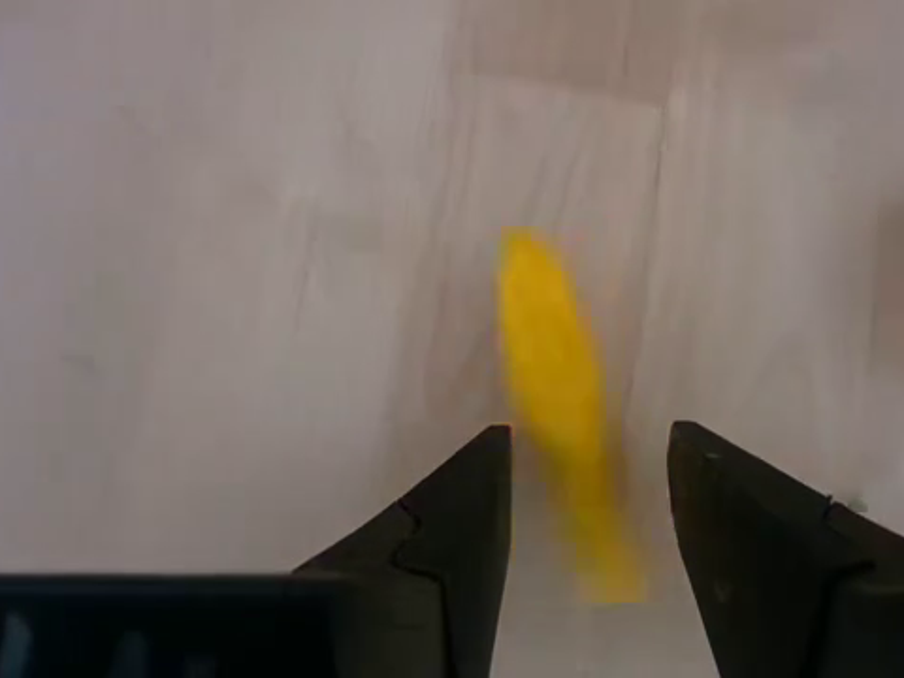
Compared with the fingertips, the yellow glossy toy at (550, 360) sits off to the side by 5 millimetres to the left.
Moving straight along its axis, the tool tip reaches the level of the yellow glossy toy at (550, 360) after 14 millimetres.
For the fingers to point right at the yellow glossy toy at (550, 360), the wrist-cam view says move up.
